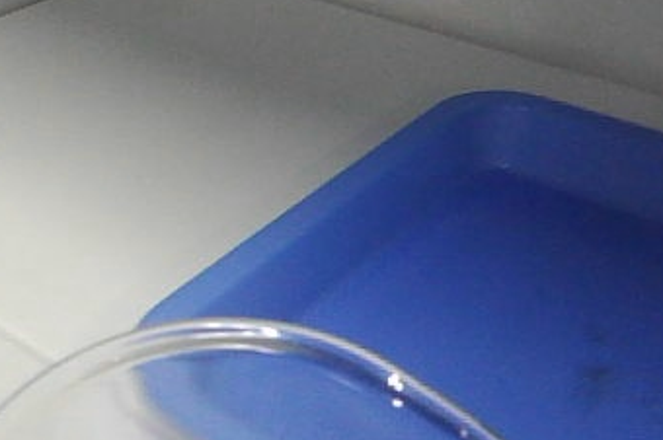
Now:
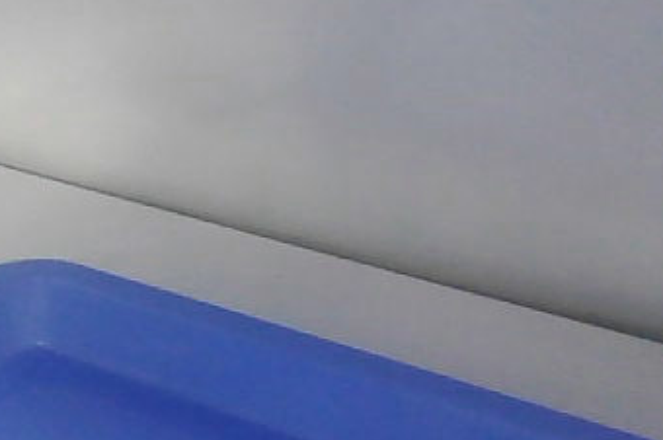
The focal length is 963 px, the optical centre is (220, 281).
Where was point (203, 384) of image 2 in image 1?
[655, 212]
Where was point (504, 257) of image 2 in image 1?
out of view
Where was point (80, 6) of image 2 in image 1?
out of view
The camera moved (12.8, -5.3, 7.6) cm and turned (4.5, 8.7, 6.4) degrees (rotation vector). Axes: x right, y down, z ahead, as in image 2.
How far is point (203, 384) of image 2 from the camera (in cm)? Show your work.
In image 1: (655, 212)
Lens distortion: small
Corrected for the turn = (655, 212) rotated by (-4.5, -8.7, -6.4) degrees = (482, 252)
Parallax in x = 482 - 203 = 279 px
Pixels from centre = 482 - 220 = 262 px
Depth = (focal length · move right - pixels from centre · move ahead) / parallax = (963 · 12.8 - 262 · 7.6) / 279 = (12326.4 - 1991.2) / 279 = 10335.2 / 279 = 37.0 cm
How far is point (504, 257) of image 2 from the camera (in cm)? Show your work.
In image 1: out of view, so can't triangulate
Depth by eye ≈ 43.7 cm
